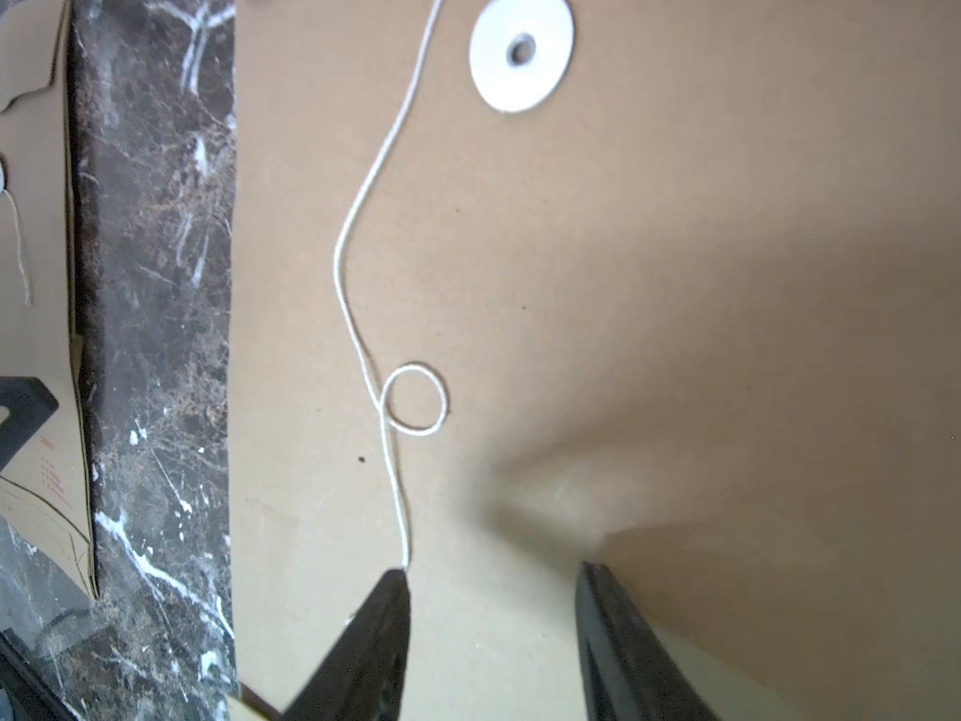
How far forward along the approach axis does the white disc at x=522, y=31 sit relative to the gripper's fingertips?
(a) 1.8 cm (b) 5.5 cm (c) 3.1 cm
b
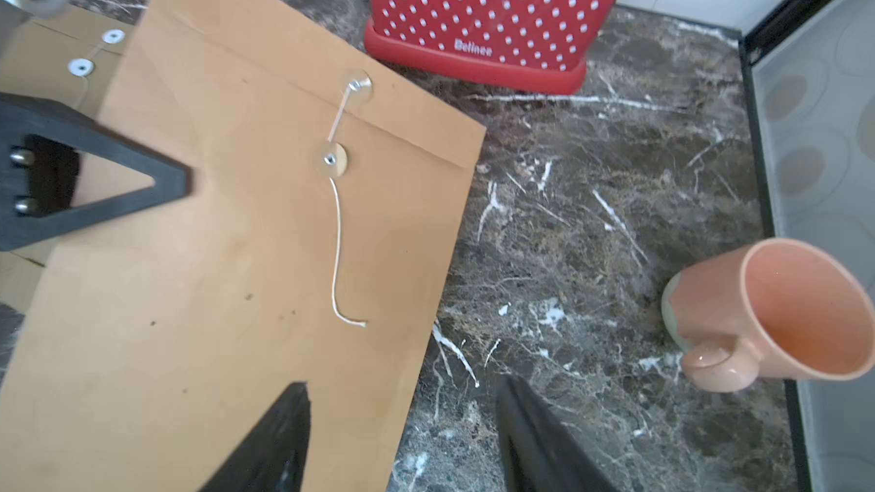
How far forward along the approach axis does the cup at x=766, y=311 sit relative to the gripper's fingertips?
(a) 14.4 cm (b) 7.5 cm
a
